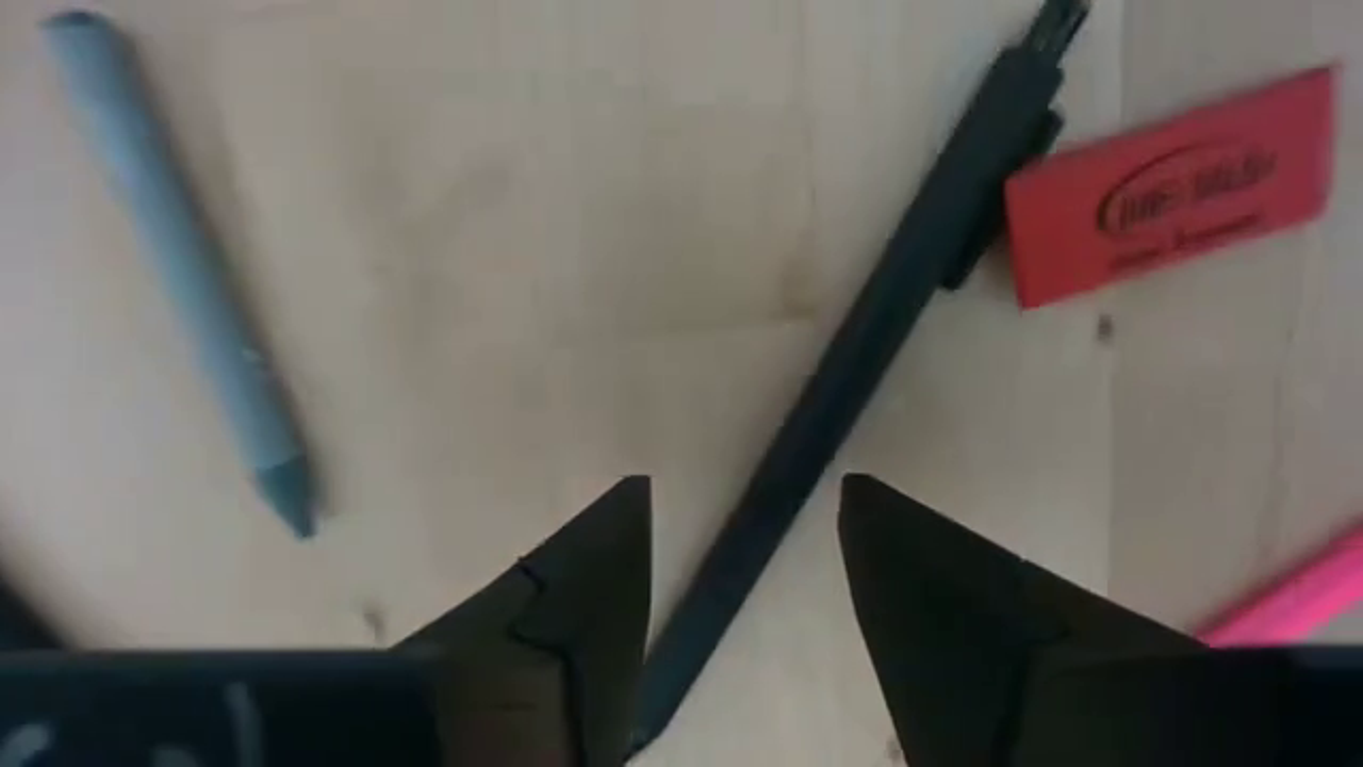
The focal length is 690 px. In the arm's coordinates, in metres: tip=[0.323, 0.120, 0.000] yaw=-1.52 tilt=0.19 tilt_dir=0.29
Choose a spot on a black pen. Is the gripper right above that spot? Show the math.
Black pen: at (861, 363)
Spot straight below the gripper: (749, 497)
Offset right in the picture ~ 0.017 m
Offset up in the picture ~ 0.023 m
Picture right, in the arm's axes = (cos(yaw), sin(yaw)) = (cos(-1.52), sin(-1.52)) = (0.051, -0.999)
Picture up, in the arm's axes = (-sin(yaw), cos(yaw)) = (0.999, 0.051)
Move = offset right * picture right + offset up * picture up = 0.017 * (0.051, -0.999) + 0.023 * (0.999, 0.051) = (0.024, -0.016) m
New position = tip + move = (0.323, 0.120) + (0.024, -0.016) = (0.347, 0.104) m
Length of the move = sqrt(0.024**2 + (-0.016)**2) = 0.029 m
Lined up (within 0.02 m)? 0.029 >= 0.02, so no
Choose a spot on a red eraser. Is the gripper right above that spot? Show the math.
Red eraser: at (1172, 190)
Spot straight below the gripper: (749, 497)
Offset right in the picture ~ 0.062 m
Offset up in the picture ~ 0.049 m
Picture right, in the arm's axes = (cos(yaw), sin(yaw)) = (cos(-1.52), sin(-1.52)) = (0.051, -0.999)
Picture up, in the arm's axes = (-sin(yaw), cos(yaw)) = (0.999, 0.051)
Move = offset right * picture right + offset up * picture up = 0.062 * (0.051, -0.999) + 0.049 * (0.999, 0.051) = (0.052, -0.059) m
New position = tip + move = (0.323, 0.120) + (0.052, -0.059) = (0.375, 0.061) m
Length of the move = sqrt(0.052**2 + (-0.059)**2) = 0.079 m
Lined up (within 0.02 m)? 0.079 >= 0.02, so no
